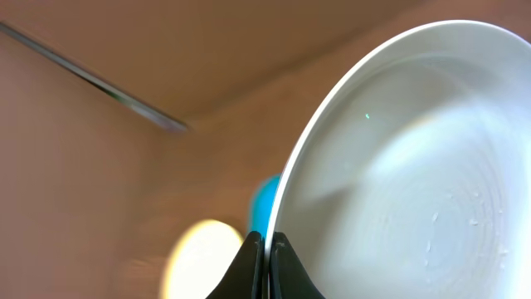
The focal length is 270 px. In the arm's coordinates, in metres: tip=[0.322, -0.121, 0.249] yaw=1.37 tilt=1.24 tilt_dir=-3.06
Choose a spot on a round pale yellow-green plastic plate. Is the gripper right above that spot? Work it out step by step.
Round pale yellow-green plastic plate: pixel (203, 257)
Spot straight below the gripper: below the picture
Gap right in the picture ~ -0.336 m
Gap up in the picture ~ 0.117 m
Picture right, in the arm's axes = (cos(yaw), sin(yaw)) = (cos(1.37), sin(1.37)) = (0.199, 0.980)
Picture up, in the arm's axes = (-sin(yaw), cos(yaw)) = (-0.980, 0.199)
Move = gap right * picture right + gap up * picture up = -0.336 * (0.199, 0.980) + 0.117 * (-0.980, 0.199) = (-0.182, -0.306) m
Goal = tip + move = (0.322, -0.121) + (-0.182, -0.306) = (0.140, -0.427) m
Distance to move = sqrt((-0.182)**2 + (-0.306)**2) = 0.356 m
Lined up (within 0.02 m)? 0.356 >= 0.02, so no
